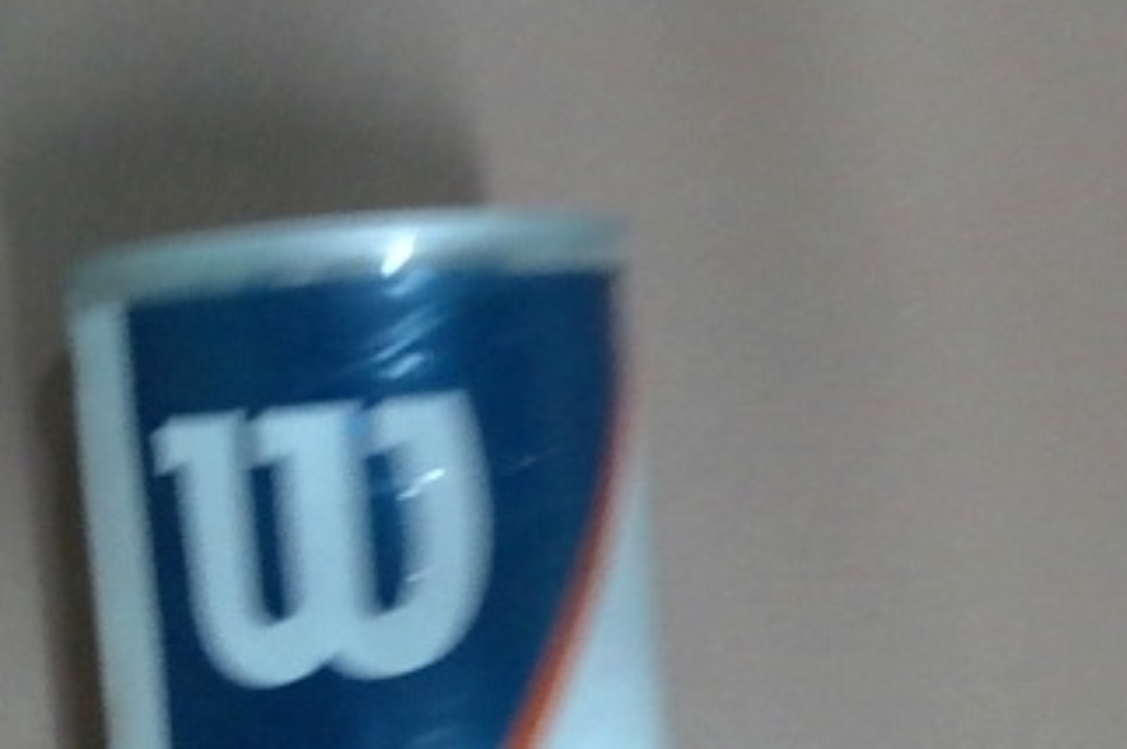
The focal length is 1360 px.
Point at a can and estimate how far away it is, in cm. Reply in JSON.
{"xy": [365, 474], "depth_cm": 15.9}
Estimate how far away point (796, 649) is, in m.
0.250
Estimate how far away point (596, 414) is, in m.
0.175
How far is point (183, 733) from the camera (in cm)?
16.3
